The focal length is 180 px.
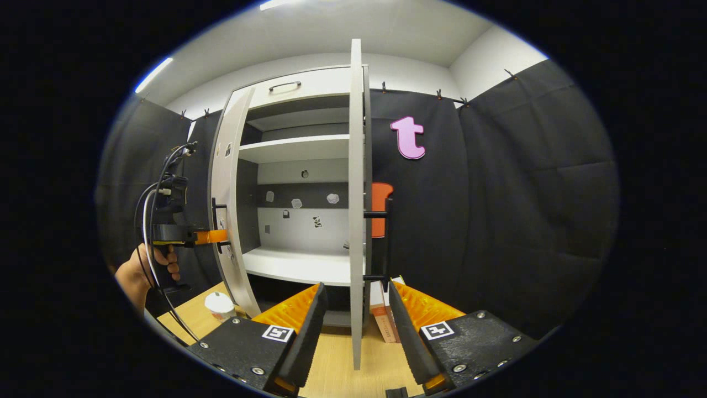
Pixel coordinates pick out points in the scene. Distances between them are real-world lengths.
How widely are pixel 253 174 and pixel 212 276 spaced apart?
759 mm

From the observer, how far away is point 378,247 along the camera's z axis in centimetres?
66.7

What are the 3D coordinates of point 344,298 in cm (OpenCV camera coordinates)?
(-3.5, 35.2, 50.5)

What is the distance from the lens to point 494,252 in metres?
0.52

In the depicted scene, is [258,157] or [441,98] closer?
[258,157]

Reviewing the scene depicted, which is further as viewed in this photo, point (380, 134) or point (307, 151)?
point (380, 134)

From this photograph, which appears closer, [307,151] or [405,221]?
[307,151]

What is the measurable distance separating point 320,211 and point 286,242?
18.4 cm

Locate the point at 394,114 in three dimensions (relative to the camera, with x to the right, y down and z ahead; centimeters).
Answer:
(18.0, -45.5, 70.2)

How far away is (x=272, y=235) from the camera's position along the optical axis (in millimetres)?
597

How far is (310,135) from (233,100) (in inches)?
12.42

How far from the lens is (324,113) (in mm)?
493

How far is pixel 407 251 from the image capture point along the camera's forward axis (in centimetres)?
66.8

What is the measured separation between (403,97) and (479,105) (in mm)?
412

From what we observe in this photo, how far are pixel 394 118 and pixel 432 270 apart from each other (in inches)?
30.42

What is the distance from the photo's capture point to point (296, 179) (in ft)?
1.91

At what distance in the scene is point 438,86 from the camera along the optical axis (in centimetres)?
137.7

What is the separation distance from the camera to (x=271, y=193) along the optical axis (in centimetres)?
58.9

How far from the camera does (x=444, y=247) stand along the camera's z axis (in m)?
0.66

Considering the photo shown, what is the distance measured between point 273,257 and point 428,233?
0.59 meters

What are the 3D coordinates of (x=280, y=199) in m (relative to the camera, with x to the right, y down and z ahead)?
(-0.261, -0.016, 0.588)
